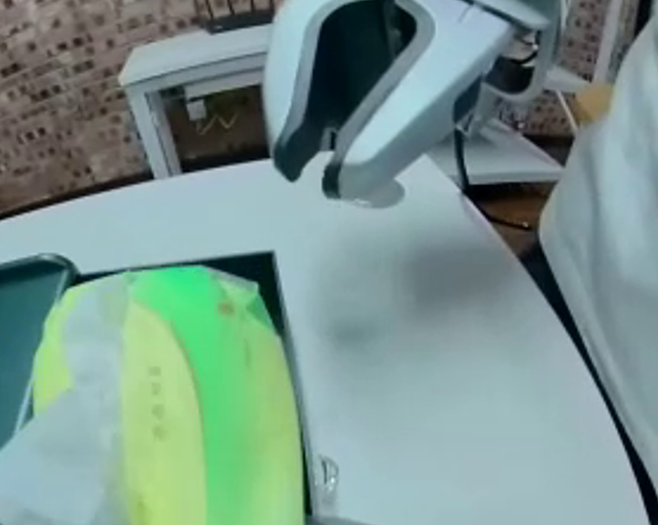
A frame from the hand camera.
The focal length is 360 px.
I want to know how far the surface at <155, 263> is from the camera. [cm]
roughly 28.5 centimeters
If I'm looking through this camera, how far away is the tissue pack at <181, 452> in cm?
roughly 7.3 centimeters
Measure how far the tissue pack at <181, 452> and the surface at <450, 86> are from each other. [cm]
roughly 15.7 centimeters
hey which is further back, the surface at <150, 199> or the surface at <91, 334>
the surface at <150, 199>
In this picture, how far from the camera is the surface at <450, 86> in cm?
roughly 14.5 centimeters
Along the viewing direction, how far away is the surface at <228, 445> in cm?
roughly 8.0 centimeters
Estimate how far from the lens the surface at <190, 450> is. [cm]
roughly 7.4 centimeters
